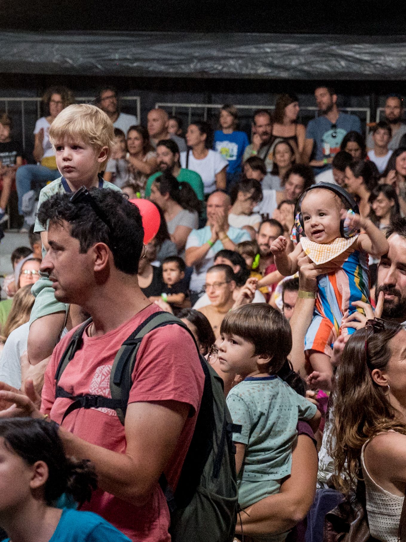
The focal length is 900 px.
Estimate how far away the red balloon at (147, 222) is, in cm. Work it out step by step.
Edge pixels: (132, 198), (147, 244)
Real size ≈ 23.1 cm
Apparent size = √((147 - 132)² + (244 - 198)²) = 48 px
Distance = focal length × real size / apparent size = 900 × 23.1 / 48 = 433.1 cm
